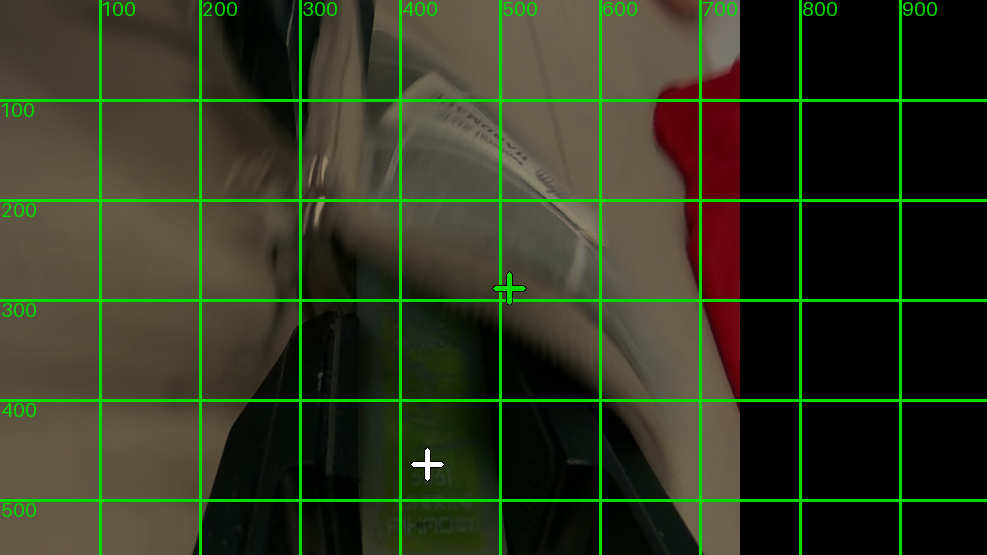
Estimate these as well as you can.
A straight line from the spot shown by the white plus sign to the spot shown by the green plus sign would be 34 mm long.
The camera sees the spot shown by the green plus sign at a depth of 76 mm.
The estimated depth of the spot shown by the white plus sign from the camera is 79 mm.
